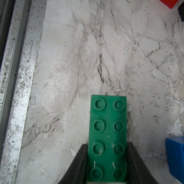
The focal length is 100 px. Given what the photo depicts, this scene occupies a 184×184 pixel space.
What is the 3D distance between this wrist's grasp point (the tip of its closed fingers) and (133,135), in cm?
3.3

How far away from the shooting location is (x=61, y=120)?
0.11m

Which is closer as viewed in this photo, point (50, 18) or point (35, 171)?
point (35, 171)

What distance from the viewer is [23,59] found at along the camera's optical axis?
0.14m

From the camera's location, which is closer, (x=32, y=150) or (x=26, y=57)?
(x=32, y=150)

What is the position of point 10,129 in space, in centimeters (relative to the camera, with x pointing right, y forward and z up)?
(-8.7, 12.4, -3.8)

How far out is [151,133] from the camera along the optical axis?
0.10 m

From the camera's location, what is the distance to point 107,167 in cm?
7.9

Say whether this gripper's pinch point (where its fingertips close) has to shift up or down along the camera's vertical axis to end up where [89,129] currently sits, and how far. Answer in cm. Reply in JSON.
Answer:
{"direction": "up", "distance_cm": 2.2}

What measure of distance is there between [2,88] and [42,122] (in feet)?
0.22

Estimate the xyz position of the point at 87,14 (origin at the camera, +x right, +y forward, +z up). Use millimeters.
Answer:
(-5, 122, 85)

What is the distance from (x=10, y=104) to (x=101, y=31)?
0.13 metres

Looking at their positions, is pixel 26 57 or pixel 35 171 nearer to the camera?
pixel 35 171

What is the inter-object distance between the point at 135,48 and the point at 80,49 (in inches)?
2.52

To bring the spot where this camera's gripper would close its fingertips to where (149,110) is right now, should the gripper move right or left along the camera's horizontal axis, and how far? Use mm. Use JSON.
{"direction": "right", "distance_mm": 51}

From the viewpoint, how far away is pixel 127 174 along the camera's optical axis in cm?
7.9

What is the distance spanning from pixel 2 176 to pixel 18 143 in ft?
0.10

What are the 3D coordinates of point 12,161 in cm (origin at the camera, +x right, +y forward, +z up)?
(-8.3, 12.0, -6.8)

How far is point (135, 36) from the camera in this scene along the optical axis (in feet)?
0.39

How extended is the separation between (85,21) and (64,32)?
0.03 m

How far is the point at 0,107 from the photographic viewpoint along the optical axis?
12.7cm

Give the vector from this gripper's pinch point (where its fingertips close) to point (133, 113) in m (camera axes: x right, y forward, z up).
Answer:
(0.032, 0.012, 0.028)

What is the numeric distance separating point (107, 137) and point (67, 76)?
0.07 m

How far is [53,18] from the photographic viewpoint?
12.1 cm

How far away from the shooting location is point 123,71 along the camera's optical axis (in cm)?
11.3
